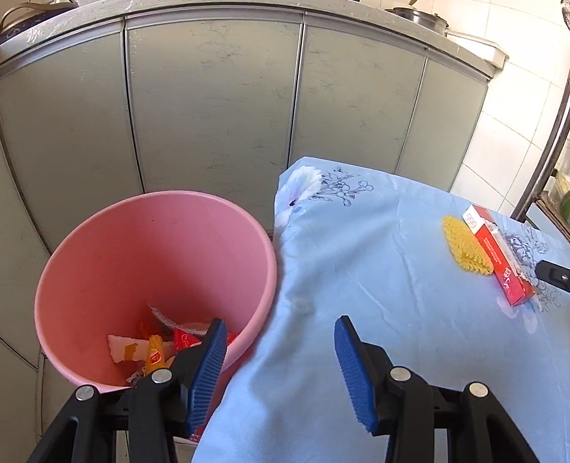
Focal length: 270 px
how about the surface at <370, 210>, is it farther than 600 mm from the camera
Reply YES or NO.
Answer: NO
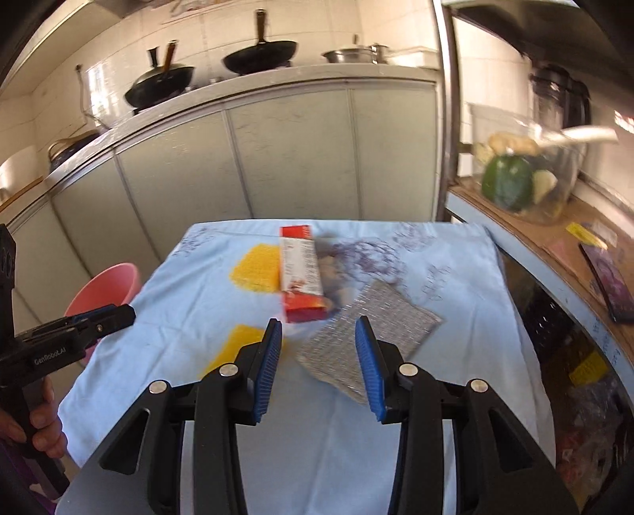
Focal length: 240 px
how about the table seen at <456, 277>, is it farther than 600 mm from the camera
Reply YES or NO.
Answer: NO
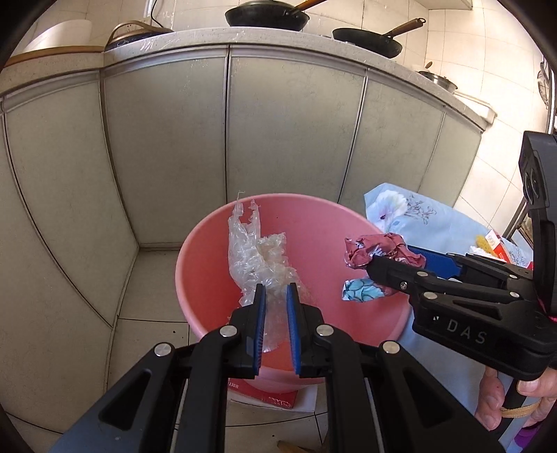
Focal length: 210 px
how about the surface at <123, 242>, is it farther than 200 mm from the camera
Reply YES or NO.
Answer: YES
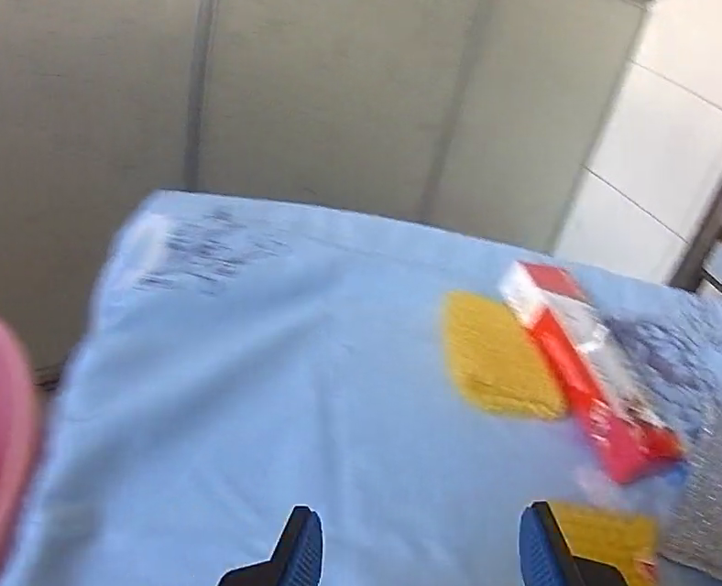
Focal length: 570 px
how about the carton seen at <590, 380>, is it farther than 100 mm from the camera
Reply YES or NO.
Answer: YES
